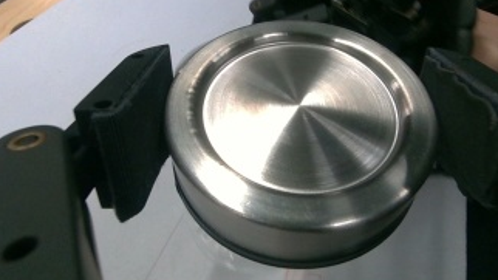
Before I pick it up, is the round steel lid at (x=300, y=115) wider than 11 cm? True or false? False
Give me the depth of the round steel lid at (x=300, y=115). Looks like 89 mm.
